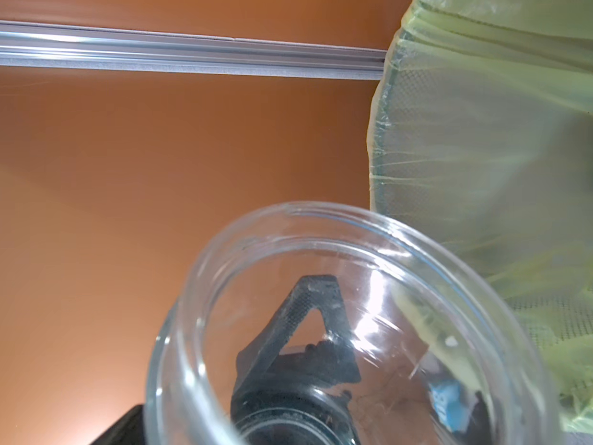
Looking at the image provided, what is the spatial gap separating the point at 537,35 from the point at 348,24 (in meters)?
0.465

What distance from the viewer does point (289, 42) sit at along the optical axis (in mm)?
644

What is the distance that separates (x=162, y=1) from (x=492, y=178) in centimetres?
53.7

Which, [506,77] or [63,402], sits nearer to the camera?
[506,77]

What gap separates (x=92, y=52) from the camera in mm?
558

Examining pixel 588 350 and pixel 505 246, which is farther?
pixel 505 246

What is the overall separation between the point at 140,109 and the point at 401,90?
0.493 meters

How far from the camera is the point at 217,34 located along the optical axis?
597 millimetres

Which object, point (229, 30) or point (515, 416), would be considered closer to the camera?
point (515, 416)

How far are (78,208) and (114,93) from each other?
0.192 metres

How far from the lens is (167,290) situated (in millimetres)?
562

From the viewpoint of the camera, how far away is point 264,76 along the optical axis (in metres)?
0.656

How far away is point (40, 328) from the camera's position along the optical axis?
50.5 centimetres

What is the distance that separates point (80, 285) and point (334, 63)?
0.605 metres

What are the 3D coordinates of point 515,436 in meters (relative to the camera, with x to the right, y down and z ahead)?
(0.052, 0.047, 0.072)

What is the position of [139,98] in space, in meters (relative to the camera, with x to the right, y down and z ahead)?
(-0.272, -0.200, 0.588)

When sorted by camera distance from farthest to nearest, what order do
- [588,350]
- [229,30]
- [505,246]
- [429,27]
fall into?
[229,30], [505,246], [429,27], [588,350]

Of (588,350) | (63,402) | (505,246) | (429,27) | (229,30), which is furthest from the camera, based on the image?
(229,30)

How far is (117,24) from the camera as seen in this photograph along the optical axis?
1.804ft

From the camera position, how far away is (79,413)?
50.6cm

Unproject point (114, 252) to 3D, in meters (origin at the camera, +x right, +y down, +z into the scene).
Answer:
(-0.298, 0.048, 0.547)

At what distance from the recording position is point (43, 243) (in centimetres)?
52.1

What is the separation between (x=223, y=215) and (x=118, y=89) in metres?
0.264
